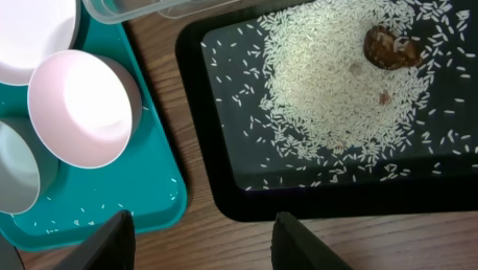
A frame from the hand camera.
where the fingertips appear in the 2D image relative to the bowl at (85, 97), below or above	below
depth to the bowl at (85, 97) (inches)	14.3
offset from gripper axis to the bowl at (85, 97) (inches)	left: 5.0, down: 2.9
